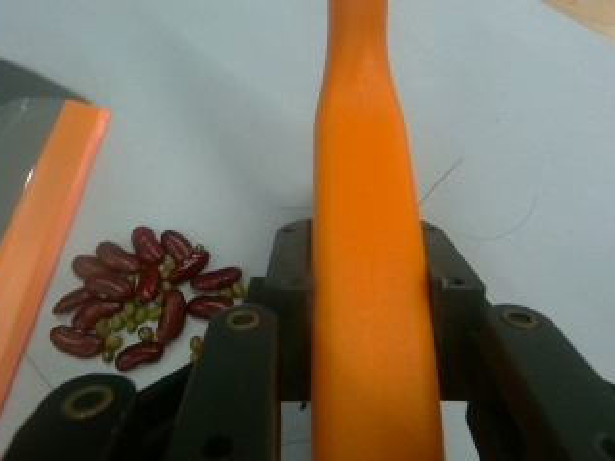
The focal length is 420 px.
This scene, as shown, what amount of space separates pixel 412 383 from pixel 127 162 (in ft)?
0.467

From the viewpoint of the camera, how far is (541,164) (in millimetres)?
182

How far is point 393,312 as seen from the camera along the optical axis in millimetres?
78

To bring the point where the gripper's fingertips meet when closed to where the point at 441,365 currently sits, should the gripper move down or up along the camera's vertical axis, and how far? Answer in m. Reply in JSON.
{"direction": "down", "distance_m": 0.019}

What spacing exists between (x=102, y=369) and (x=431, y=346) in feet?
0.352

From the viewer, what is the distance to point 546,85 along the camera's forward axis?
0.671 ft

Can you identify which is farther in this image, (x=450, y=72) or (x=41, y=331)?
(x=450, y=72)

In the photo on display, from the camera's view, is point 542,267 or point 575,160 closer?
point 542,267

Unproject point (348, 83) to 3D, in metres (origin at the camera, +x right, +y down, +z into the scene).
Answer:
(0.011, -0.039, 0.112)

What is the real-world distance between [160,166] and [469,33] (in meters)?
0.172

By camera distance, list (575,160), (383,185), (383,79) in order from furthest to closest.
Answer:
1. (575,160)
2. (383,79)
3. (383,185)

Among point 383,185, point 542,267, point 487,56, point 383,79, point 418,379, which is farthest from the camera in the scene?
point 487,56

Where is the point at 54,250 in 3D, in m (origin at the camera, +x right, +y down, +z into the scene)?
(-0.088, 0.007, 0.148)

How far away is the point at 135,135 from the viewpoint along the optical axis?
0.174 metres

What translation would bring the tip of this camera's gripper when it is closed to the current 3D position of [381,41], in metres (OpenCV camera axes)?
(0.009, -0.061, 0.006)

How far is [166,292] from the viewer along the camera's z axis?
14.2 cm

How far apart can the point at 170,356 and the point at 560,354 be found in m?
0.114

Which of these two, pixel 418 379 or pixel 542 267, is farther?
pixel 542 267

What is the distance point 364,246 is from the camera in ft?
0.282

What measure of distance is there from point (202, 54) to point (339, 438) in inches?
7.16

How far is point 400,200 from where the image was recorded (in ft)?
0.298

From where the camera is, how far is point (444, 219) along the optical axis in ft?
0.544

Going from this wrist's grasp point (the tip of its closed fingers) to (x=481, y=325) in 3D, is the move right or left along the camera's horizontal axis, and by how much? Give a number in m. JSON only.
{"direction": "right", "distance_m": 0.019}

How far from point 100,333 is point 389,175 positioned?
0.105m

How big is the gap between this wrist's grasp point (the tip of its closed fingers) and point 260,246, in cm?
5.2

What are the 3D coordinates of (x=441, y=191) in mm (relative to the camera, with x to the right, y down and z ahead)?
(56, -16, 172)

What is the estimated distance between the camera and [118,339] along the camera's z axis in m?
0.136
